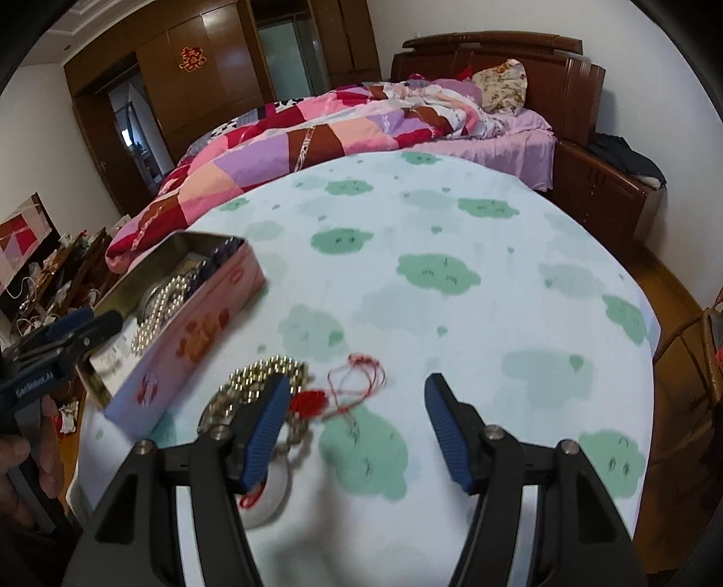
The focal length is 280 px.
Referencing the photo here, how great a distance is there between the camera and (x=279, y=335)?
21.2 cm

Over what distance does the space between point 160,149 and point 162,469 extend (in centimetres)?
490.6

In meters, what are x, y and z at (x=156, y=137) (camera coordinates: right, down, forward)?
(-3.034, -2.644, 2.847)

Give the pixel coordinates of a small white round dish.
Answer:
(271, 492)

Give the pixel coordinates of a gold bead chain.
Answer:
(262, 375)

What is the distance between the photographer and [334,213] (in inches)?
12.39

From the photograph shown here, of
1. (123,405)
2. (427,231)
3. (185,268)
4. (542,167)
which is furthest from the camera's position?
(542,167)

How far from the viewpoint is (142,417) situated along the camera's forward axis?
15.1 centimetres

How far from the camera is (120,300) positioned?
237 millimetres

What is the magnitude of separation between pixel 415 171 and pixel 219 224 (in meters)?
0.292

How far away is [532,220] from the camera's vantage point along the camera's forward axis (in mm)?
240

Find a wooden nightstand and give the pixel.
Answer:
[606, 190]

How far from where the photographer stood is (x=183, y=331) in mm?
184

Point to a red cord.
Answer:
(357,384)

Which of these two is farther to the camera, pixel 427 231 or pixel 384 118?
pixel 384 118

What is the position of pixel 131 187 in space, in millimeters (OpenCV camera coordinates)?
(-2911, -1590, 2509)

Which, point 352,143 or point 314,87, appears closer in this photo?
point 352,143

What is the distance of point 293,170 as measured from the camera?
2.571 ft

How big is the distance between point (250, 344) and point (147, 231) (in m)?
0.827

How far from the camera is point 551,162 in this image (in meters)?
0.925

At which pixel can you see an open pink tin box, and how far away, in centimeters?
(190, 348), 19.2 centimeters

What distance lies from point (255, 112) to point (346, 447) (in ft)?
7.221
